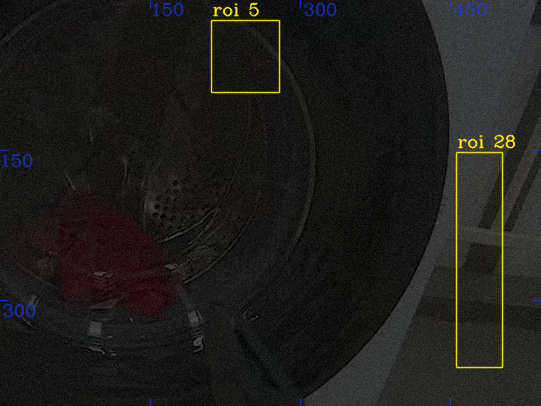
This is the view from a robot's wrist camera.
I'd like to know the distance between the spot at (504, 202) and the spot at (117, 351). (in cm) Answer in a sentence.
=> Measured point to point, the spot at (504, 202) and the spot at (117, 351) are 115.4 cm apart.
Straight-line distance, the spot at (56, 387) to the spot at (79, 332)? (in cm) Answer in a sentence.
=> The segment joining the spot at (56, 387) and the spot at (79, 332) has a length of 5.2 cm.
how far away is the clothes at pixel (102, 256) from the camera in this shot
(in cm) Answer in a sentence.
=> The clothes at pixel (102, 256) sits 48.2 cm from the camera.
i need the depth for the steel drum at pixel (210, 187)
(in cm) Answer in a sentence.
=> The steel drum at pixel (210, 187) sits 46.8 cm from the camera.
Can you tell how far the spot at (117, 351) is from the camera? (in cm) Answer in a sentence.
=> From where the picture was taken, the spot at (117, 351) is about 42.2 cm away.
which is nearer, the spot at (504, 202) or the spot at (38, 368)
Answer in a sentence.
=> Comparing the spot at (504, 202) and the spot at (38, 368), the smaller distance from the camera belongs to the spot at (38, 368).
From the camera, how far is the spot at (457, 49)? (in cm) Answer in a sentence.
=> The distance from the camera to the spot at (457, 49) is 45.3 cm.
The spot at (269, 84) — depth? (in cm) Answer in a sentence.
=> The spot at (269, 84) sits 41.2 cm from the camera.
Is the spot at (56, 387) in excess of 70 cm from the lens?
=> nope
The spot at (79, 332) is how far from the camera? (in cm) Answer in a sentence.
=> The spot at (79, 332) sits 42.5 cm from the camera.
